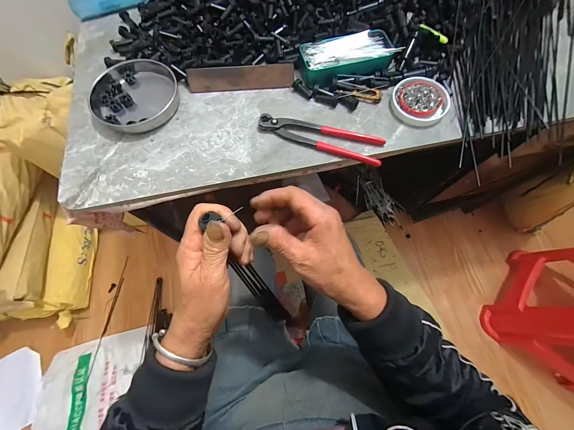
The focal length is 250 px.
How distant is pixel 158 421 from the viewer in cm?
22.2

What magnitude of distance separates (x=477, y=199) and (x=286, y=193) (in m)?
1.273

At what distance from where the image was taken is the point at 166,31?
49.4cm

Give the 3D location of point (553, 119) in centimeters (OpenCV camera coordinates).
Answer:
(45.1, -16.1, 43.0)

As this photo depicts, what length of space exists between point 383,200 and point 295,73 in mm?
832

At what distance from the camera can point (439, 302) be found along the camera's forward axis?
43.35 inches

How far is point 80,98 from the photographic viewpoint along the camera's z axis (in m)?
0.456

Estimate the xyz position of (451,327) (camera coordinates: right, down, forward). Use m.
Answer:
(0.691, 0.472, 1.069)

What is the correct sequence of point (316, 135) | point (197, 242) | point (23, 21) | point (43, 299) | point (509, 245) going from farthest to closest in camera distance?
point (509, 245), point (43, 299), point (23, 21), point (316, 135), point (197, 242)

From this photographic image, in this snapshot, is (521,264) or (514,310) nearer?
(514,310)

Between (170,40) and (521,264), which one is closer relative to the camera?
(170,40)

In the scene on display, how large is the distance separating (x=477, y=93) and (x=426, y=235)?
2.954 feet

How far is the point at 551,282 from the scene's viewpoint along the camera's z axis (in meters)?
1.236

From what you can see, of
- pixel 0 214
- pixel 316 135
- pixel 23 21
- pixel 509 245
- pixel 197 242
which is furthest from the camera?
pixel 509 245

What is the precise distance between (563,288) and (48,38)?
2.260 metres

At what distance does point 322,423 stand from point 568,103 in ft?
2.080

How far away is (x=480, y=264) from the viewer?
120.0cm

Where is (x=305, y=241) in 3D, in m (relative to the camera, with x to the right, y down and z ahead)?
(0.017, 0.025, 0.237)

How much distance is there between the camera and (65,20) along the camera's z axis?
2.487 feet

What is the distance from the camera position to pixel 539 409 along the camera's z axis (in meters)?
1.007

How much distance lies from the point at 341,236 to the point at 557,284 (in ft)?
5.291

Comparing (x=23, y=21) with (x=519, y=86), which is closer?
(x=519, y=86)

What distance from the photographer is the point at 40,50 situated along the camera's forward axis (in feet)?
2.529
